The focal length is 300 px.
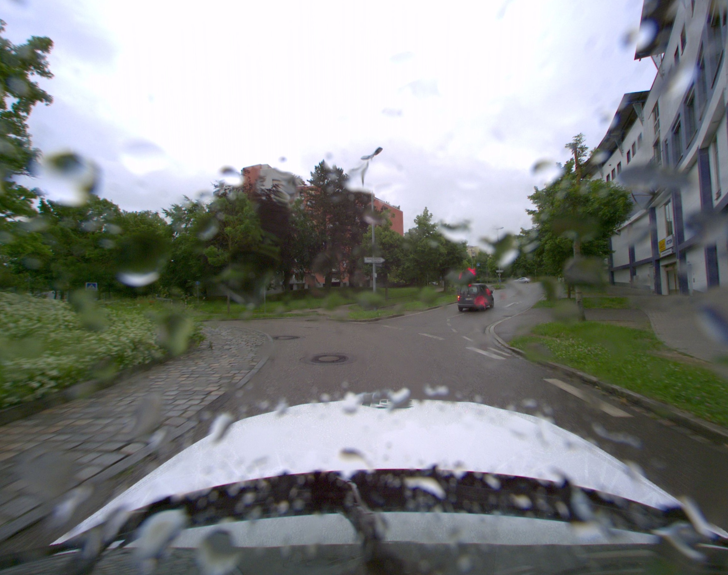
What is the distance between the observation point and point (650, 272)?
2833cm

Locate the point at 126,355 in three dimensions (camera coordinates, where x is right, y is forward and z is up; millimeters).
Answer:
(-4012, 5474, -1134)

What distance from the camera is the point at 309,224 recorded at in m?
44.5

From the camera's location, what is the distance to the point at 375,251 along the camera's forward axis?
33.3m

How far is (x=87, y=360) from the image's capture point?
4.73 meters

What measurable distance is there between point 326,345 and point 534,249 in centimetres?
2000

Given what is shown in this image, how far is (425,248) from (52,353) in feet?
116

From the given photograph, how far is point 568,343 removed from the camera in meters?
6.76

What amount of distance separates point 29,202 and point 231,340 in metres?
5.80

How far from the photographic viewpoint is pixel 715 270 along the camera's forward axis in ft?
47.2

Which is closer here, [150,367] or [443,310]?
[150,367]

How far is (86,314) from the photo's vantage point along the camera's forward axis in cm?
745

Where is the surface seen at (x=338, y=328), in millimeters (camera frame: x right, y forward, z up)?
(-956, 12281, -1613)

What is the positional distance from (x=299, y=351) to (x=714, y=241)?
21087mm

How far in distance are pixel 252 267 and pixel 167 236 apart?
2166 centimetres

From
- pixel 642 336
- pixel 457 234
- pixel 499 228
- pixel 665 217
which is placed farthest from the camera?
pixel 499 228

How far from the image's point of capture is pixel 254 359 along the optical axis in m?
6.54

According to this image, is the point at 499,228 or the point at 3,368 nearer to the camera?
the point at 3,368

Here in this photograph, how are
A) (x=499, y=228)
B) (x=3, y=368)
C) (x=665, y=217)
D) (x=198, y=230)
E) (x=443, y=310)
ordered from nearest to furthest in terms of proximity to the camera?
1. (x=3, y=368)
2. (x=443, y=310)
3. (x=665, y=217)
4. (x=198, y=230)
5. (x=499, y=228)

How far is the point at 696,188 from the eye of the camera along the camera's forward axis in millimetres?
17155

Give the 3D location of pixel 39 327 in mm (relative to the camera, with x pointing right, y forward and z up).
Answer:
(-5708, 5780, -697)

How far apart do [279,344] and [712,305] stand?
2103cm
